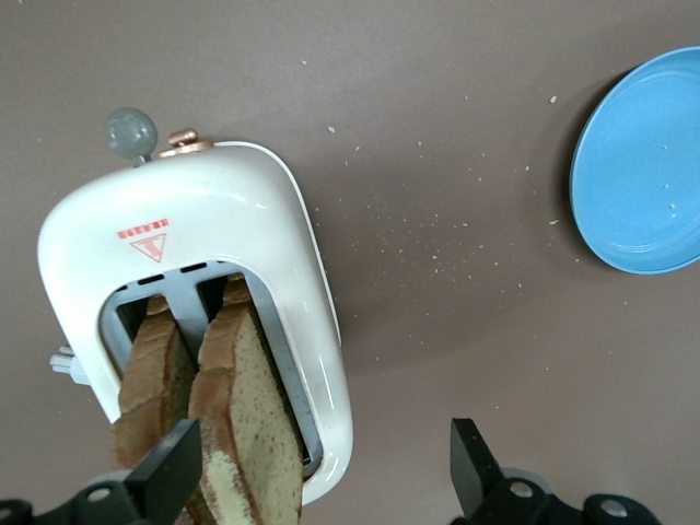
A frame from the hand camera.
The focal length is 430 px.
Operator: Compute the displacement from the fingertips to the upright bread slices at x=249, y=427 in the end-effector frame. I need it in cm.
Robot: Left 3.5 centimetres, down 0.9 centimetres and forward 1.9 centimetres.
